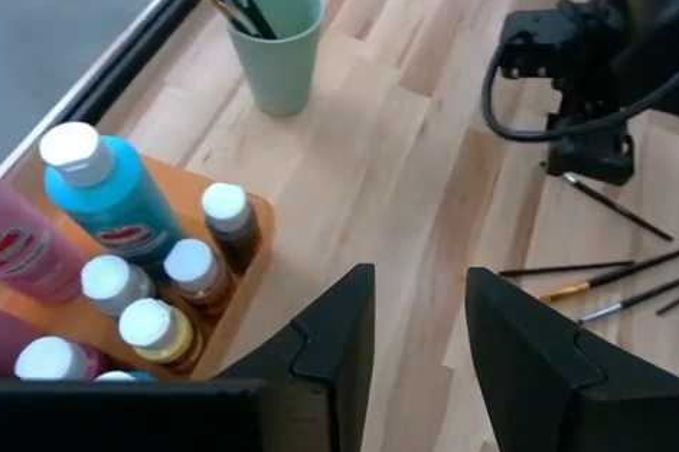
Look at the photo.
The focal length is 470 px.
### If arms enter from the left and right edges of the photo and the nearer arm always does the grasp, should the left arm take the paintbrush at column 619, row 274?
no

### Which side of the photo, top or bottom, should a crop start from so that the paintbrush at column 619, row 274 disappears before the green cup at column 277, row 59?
bottom

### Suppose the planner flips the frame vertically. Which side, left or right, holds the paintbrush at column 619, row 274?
right

